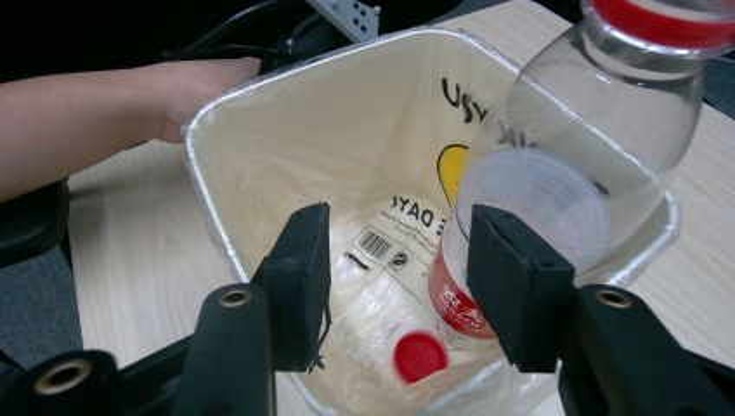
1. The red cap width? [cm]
around 3.1 centimetres
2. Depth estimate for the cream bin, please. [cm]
around 20.8 centimetres
